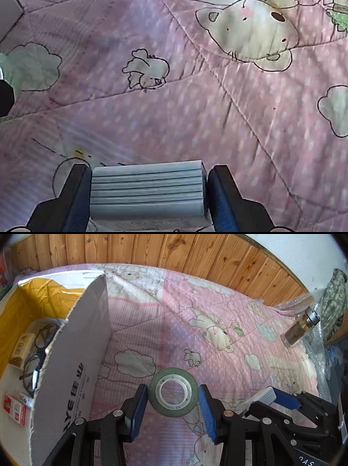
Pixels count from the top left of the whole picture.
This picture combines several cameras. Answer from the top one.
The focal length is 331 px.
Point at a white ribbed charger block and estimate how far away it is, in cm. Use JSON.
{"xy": [148, 196], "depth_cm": 11.2}
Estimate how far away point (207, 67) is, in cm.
23.1
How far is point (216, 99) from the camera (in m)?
0.22
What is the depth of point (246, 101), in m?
0.21
